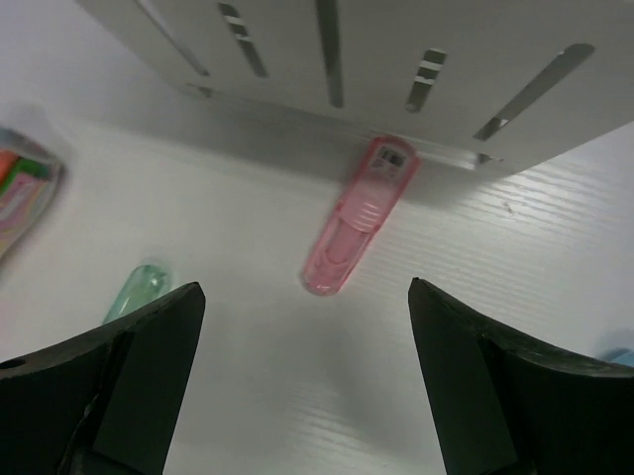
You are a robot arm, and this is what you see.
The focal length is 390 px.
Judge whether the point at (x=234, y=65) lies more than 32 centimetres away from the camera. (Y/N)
N
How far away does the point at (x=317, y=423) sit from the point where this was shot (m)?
0.205 metres
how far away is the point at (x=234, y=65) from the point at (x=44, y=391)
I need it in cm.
13.7 centimetres
